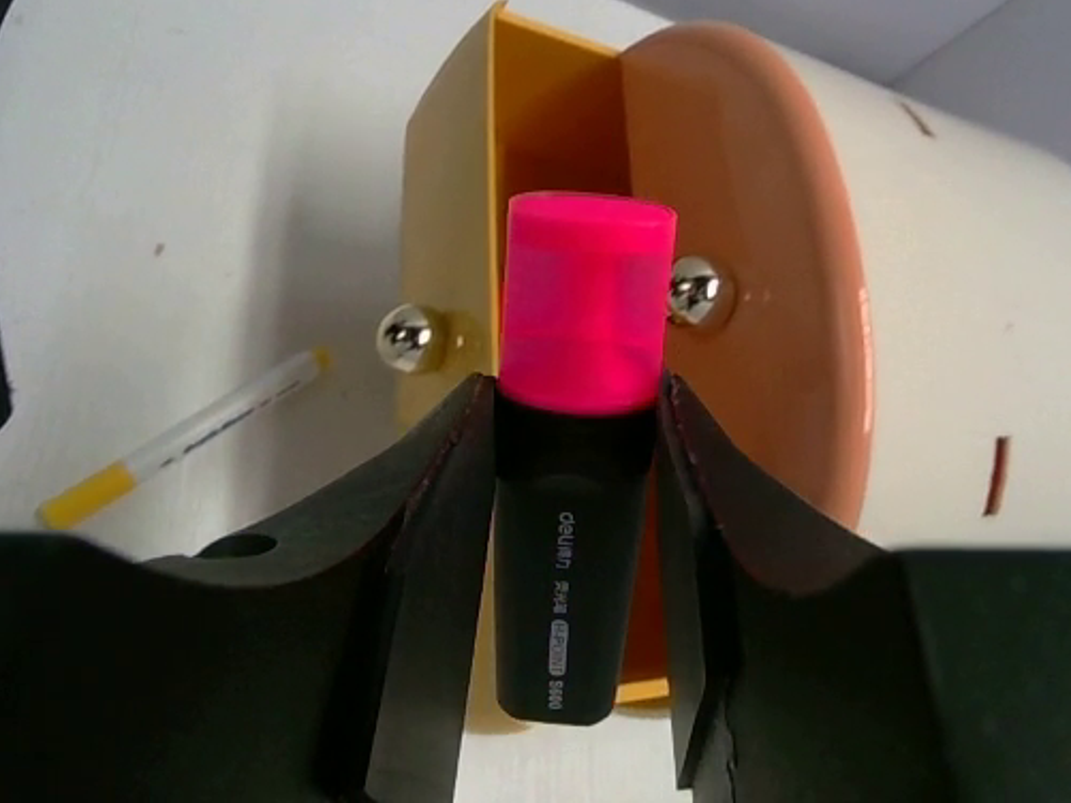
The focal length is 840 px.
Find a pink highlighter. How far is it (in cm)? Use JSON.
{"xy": [591, 257], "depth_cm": 12.3}
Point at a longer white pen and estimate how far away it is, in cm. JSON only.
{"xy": [86, 498], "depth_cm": 31.4}
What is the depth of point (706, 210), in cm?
24.7
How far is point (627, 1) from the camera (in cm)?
61.7
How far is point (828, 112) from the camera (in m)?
0.229
